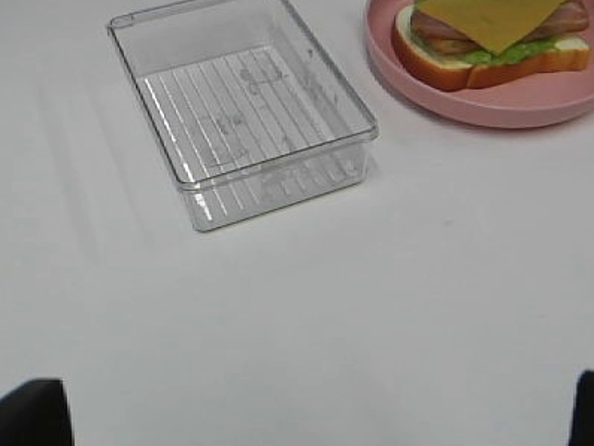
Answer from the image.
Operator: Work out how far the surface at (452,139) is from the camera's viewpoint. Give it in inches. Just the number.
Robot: 20.8
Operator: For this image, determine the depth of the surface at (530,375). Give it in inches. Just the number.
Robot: 15.7
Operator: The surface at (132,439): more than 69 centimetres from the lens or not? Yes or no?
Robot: no
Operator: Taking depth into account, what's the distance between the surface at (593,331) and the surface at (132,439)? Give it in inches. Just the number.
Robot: 10.3
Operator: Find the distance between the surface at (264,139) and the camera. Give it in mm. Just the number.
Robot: 531
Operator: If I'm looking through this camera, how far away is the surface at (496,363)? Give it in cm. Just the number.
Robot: 40.5
